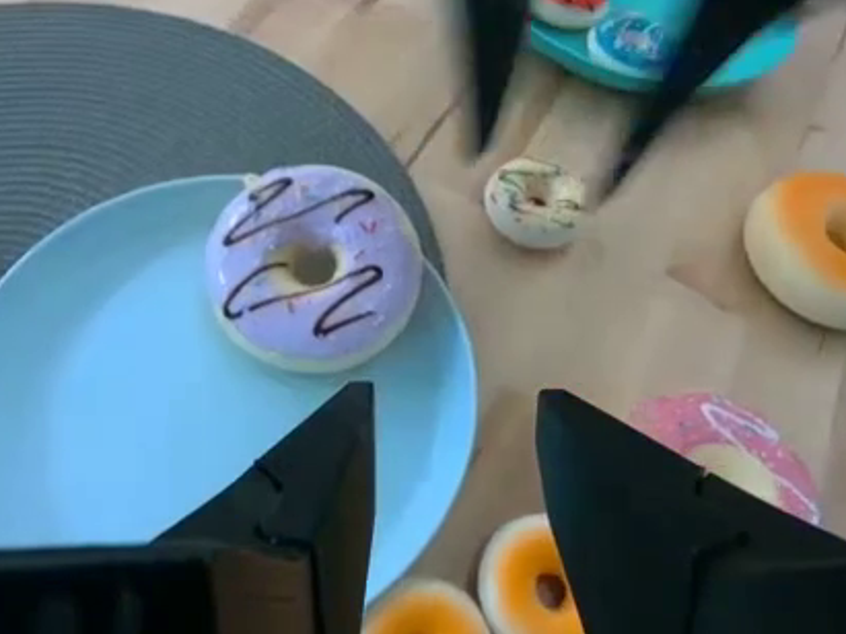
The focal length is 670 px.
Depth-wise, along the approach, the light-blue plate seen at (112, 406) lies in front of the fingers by fourteen centimetres.
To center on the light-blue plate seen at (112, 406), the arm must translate left.
